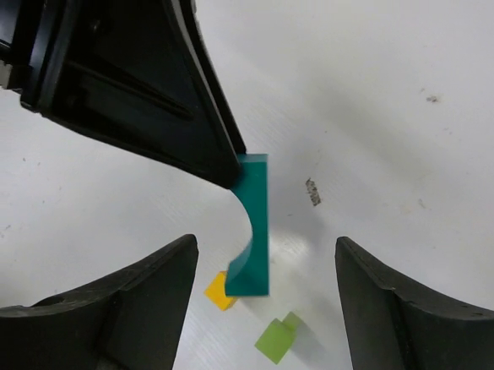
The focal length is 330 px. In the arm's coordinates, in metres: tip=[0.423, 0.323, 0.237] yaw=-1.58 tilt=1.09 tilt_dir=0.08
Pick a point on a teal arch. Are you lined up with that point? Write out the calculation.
Teal arch: pixel (247, 279)
Going straight down, the gripper lands at: (274, 246)
Offset right in the image: about -0.016 m
Offset up in the image: about -0.017 m
Image right, in the arm's axes = (cos(yaw), sin(yaw)) = (cos(-1.58), sin(-1.58)) = (-0.009, -1.000)
Image up, in the arm's axes = (-sin(yaw), cos(yaw)) = (1.000, -0.009)
Move = offset right * image right + offset up * image up = -0.016 * (-0.009, -1.000) + (-0.017) * (1.000, -0.009) = (-0.017, 0.016) m
Goal = tip + move = (0.423, 0.323) + (-0.017, 0.016) = (0.406, 0.339) m
Length of the move = sqrt((-0.017)^2 + 0.016^2) = 0.023 m
Lined up (within 0.02 m)? 0.023 >= 0.02, so no
